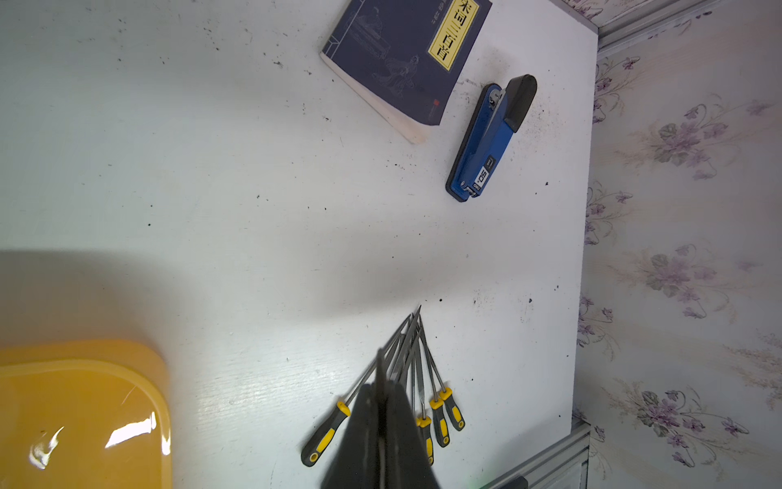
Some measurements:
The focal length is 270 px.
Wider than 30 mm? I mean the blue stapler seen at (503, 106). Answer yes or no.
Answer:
yes
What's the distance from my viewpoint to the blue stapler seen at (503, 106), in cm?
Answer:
Depth: 33.3 cm.
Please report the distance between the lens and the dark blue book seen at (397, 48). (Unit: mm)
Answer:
It's roughly 287 mm from the lens.
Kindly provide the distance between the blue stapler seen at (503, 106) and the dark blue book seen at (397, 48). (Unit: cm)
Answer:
roughly 14.3 cm
